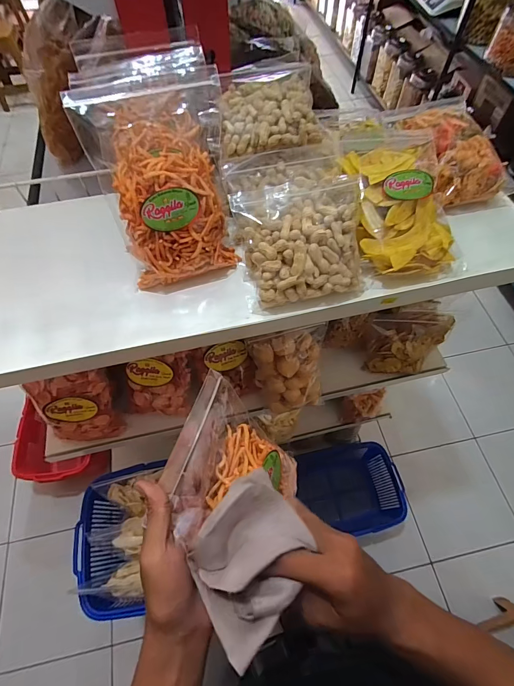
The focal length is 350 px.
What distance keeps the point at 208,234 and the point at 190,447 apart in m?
0.269

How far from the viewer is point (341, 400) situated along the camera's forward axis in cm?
110.1

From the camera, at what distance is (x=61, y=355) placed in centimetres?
42.5

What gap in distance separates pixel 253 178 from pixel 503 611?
1.690 m

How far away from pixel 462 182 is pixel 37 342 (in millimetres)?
641

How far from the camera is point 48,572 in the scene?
57.60 inches

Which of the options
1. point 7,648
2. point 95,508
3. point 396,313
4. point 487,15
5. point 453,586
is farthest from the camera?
point 487,15

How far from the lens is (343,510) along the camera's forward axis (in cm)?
147.7

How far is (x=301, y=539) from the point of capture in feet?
0.917

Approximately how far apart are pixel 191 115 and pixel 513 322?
7.090 ft

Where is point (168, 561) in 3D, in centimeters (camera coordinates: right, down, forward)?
(-7.5, 18.4, 29.2)

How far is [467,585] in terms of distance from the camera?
151.6 centimetres

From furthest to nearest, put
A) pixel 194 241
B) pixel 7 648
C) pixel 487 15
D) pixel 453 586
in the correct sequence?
pixel 487 15
pixel 453 586
pixel 7 648
pixel 194 241

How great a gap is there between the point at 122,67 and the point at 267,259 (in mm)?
306

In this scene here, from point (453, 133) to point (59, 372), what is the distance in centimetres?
69.2

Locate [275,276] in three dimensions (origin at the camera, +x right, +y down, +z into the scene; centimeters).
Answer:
(2.3, -8.3, 43.1)

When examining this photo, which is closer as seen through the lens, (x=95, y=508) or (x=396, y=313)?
(x=396, y=313)

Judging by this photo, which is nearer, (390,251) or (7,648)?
(390,251)

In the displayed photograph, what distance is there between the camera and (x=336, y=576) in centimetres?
26.5

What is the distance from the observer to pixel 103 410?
2.173ft

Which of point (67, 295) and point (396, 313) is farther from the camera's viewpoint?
point (396, 313)

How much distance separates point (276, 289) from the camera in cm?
42.9

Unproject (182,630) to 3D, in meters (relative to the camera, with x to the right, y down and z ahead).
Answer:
(-0.062, 0.241, 0.289)
